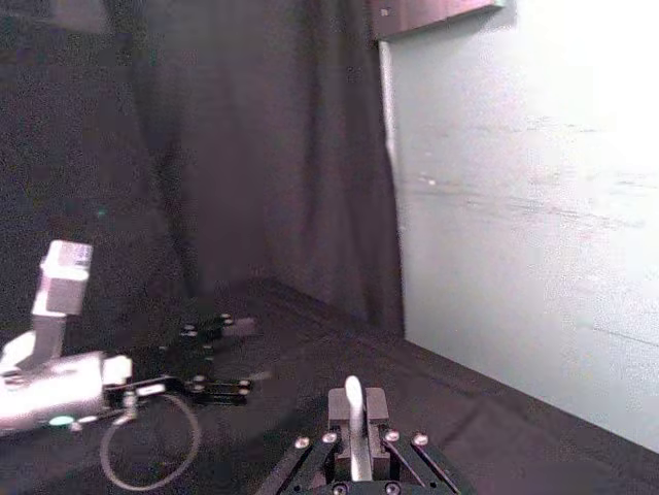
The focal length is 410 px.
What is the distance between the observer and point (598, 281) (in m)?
0.659

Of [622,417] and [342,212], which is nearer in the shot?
[622,417]

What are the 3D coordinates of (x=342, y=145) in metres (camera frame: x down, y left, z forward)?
(-0.224, -0.030, 0.891)

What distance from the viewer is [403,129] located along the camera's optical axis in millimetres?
881

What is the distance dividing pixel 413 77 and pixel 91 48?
587mm

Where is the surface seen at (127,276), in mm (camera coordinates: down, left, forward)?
(56, 393, 786)

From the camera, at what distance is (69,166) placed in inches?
27.07

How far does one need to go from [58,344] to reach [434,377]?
0.412 metres

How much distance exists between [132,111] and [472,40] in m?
0.616

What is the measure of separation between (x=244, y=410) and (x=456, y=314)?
22.05 inches

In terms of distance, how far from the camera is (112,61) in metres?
0.681

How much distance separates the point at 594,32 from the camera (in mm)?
574

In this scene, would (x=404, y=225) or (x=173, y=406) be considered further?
(x=404, y=225)

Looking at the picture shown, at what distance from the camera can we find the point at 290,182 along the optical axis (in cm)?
89.1

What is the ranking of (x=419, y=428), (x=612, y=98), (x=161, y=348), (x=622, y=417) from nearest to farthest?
1. (x=161, y=348)
2. (x=419, y=428)
3. (x=612, y=98)
4. (x=622, y=417)

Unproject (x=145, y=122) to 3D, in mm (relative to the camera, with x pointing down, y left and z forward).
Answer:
(-229, 334, 734)

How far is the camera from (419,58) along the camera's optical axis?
2.625 feet

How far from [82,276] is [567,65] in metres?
0.694

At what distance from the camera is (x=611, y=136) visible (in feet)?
1.945

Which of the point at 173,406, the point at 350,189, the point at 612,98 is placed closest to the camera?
the point at 173,406

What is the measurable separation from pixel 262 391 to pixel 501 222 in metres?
0.529

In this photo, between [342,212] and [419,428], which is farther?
[342,212]

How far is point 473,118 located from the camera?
2.458 ft
